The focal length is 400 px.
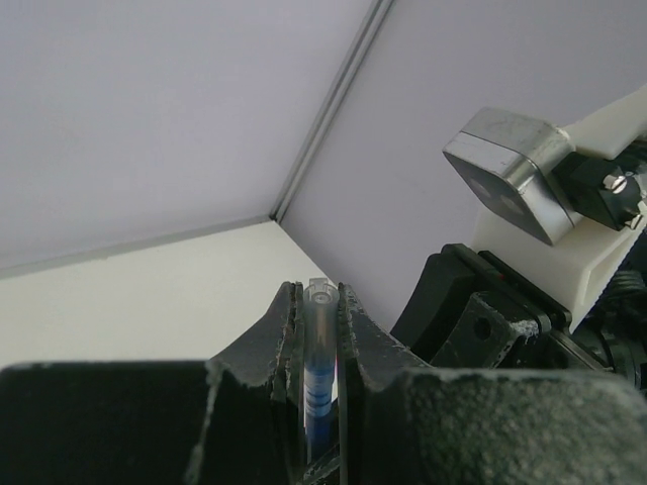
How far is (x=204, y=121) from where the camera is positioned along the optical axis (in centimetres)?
64.3

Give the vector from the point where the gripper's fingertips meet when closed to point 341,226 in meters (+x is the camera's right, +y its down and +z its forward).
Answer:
(0.039, -0.062, 0.749)

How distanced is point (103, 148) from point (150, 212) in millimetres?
166

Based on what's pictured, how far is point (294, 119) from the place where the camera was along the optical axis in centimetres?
79.9

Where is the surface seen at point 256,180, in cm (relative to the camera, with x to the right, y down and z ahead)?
(-14.5, -14.2, 85.2)

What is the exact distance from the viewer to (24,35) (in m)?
0.405

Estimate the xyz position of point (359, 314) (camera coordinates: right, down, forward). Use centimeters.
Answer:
(1.0, 1.9, 11.0)

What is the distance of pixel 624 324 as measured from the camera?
0.556ft

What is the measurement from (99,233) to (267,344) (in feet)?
2.198

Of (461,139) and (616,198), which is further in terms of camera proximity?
(461,139)

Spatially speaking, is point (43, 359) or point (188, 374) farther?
point (43, 359)

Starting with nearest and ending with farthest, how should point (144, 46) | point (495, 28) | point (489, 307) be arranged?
point (489, 307)
point (144, 46)
point (495, 28)

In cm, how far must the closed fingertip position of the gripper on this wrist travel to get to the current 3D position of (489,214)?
7.9

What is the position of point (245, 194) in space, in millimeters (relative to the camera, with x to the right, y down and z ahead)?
(-170, -112, 857)

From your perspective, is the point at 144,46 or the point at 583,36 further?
the point at 583,36

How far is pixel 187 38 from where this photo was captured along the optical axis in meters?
0.526

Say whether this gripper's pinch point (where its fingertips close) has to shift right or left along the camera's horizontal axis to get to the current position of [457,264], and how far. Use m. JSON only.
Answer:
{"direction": "right", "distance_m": 0.054}

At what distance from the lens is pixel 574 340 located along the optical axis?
0.433 feet

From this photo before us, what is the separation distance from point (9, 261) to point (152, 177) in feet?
0.770

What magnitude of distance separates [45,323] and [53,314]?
1.6cm

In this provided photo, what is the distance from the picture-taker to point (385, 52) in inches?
29.38

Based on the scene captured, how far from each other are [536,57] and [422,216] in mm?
318

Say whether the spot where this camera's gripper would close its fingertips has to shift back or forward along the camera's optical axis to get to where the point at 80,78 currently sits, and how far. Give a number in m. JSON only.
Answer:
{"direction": "forward", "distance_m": 0.320}

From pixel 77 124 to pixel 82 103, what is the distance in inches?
1.19

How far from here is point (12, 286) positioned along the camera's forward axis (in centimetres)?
55.8

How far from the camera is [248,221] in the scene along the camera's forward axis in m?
0.918

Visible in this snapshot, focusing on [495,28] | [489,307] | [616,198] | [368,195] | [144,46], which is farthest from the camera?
[368,195]
